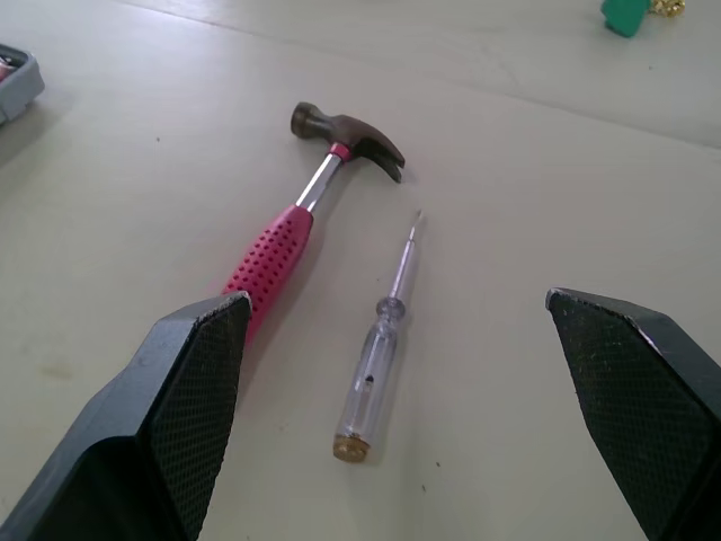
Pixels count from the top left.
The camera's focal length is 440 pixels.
Comparing pixel (373, 510) and pixel (644, 451), the smaller distance from the camera belongs to pixel (644, 451).
Comparing pixel (391, 239) and pixel (623, 438), the smaller distance from the camera belongs to pixel (623, 438).
Comparing pixel (206, 383) and pixel (496, 41), the smaller distance from the camera belongs to pixel (206, 383).
